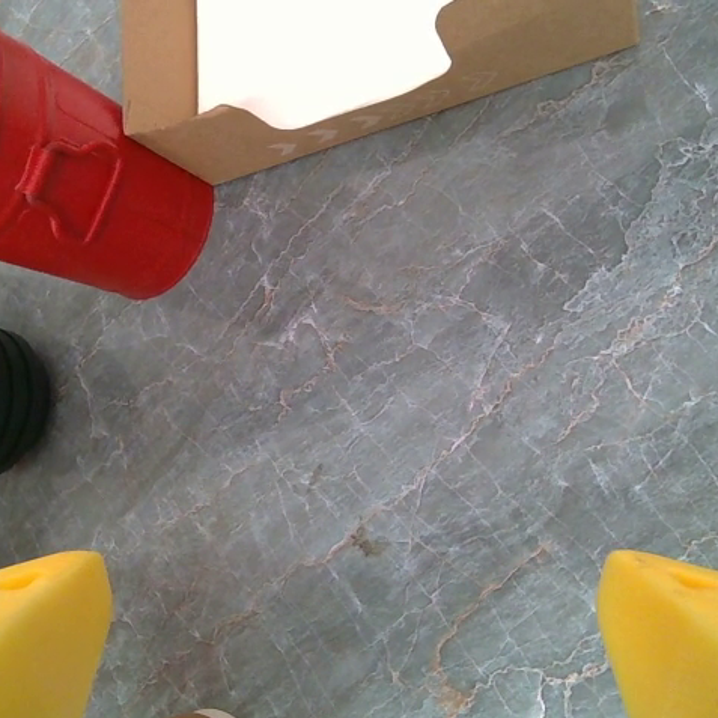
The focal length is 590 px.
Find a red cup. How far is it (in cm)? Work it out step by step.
Location: (65, 199)
Opposite edges: (4, 261), (109, 99)
Size in the image = √((109 − 4)² + (261 − 99)²) = 193 px
Real size ≈ 8.4 cm
Depth = focal length × real size ÷ size in the image = 590 × 8.4 ÷ 193 = 25.7 cm
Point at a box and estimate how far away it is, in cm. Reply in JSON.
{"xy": [503, 44], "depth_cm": 20.9}
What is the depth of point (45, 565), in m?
0.083
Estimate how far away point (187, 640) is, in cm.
27.9
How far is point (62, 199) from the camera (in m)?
0.234
